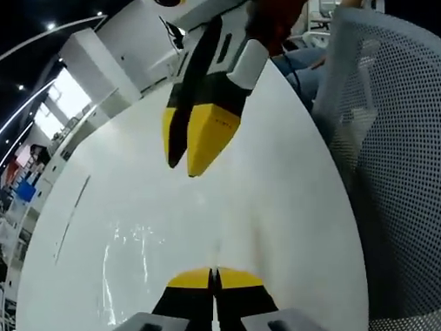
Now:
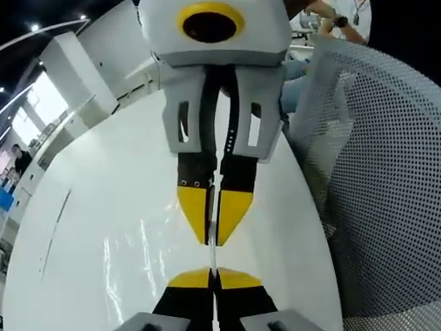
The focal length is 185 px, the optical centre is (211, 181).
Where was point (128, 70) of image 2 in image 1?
[150, 62]
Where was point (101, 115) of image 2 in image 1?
[124, 106]
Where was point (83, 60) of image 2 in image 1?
[103, 54]
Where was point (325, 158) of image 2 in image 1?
[354, 137]
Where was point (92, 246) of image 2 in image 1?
[106, 231]
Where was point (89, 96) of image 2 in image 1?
[111, 89]
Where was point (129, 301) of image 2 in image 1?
[137, 288]
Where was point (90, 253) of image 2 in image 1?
[103, 237]
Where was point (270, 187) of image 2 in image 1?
[296, 168]
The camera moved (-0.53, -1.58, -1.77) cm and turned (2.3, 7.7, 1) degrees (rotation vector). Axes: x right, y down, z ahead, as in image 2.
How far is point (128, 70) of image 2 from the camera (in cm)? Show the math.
In image 1: (150, 62)
Lens distortion: too large to triangulate
Depth by eye ≈ 355.6 cm
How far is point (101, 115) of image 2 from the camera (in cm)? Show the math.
In image 1: (124, 106)
Lens distortion: too large to triangulate
Depth by eye ≈ 308.4 cm
